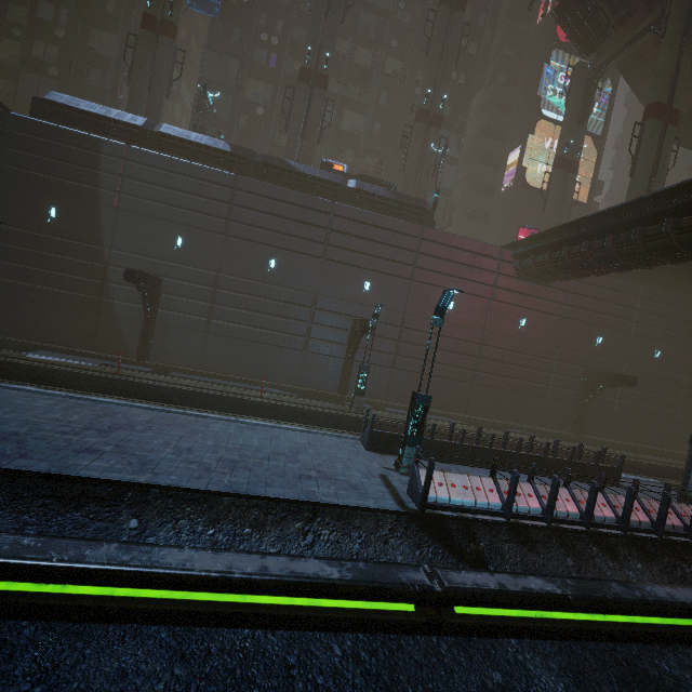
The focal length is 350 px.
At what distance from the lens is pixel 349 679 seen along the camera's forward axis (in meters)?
5.00

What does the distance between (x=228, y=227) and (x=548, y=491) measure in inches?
797

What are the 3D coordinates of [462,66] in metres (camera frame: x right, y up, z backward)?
(10.96, 26.35, -32.62)

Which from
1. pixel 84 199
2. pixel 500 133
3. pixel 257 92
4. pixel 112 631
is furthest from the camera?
pixel 500 133

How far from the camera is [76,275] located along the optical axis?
64.4ft

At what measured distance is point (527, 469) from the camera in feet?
43.5

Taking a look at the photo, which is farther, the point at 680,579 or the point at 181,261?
the point at 181,261

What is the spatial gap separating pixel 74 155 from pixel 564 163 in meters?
35.3

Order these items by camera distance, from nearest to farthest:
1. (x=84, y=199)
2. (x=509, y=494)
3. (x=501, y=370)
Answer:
1. (x=509, y=494)
2. (x=84, y=199)
3. (x=501, y=370)

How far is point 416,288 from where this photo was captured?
76.4ft

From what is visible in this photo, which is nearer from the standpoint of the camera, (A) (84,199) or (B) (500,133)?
(A) (84,199)

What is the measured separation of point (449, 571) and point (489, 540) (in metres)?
2.14

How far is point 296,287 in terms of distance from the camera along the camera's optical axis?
21.9 m

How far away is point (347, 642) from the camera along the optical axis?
18.3 ft

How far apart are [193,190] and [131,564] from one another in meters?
20.2

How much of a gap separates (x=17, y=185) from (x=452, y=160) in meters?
32.7

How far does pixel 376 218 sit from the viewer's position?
73.1ft

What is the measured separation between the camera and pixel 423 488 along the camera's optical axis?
8328 mm

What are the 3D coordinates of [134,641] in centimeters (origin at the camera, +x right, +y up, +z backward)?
(-300, -420, -491)

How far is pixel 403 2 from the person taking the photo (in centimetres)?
3269

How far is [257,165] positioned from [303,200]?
348cm

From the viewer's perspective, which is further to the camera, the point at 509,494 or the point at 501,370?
the point at 501,370

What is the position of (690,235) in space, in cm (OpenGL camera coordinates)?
(1369, 441, -1376)
